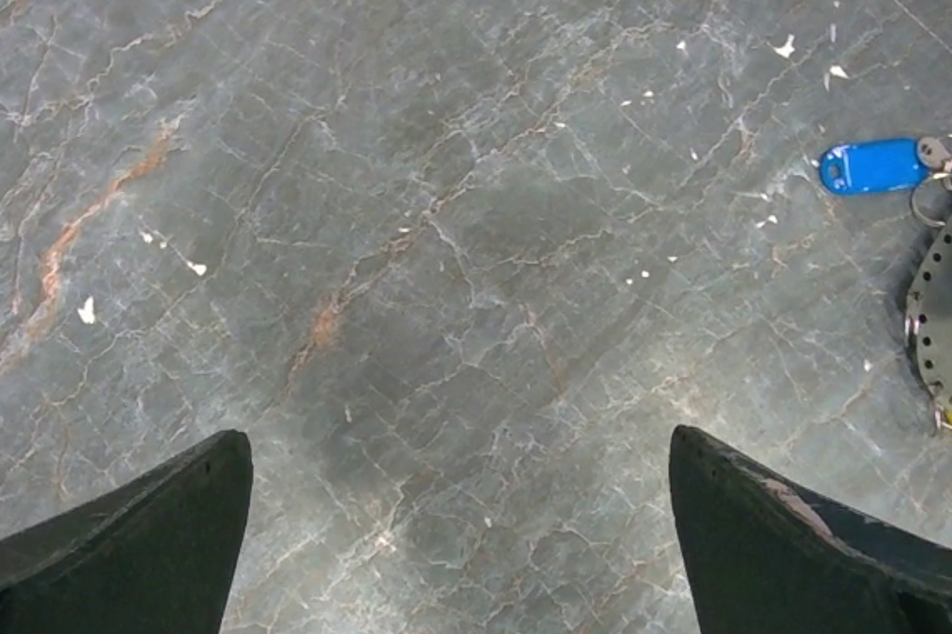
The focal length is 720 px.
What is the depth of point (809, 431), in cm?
30.2
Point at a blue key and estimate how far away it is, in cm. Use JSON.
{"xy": [874, 167], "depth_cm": 30.6}
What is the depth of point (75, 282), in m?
0.289
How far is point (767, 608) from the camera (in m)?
0.101
